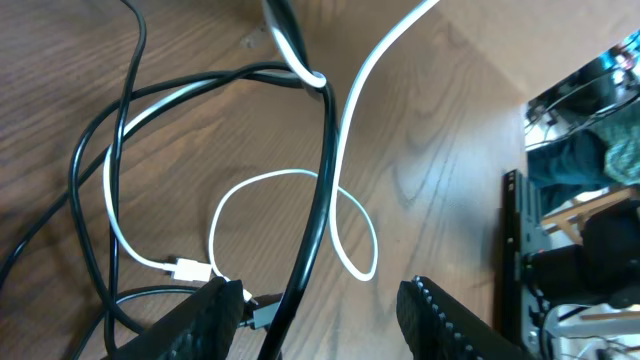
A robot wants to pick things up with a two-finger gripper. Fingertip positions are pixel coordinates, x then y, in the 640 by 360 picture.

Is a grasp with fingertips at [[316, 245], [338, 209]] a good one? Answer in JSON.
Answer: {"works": false, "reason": "finger_hits_object"}

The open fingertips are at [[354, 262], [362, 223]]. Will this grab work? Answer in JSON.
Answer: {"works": false, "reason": "misses"}

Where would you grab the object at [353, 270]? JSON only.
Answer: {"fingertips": [[334, 285], [343, 241]]}

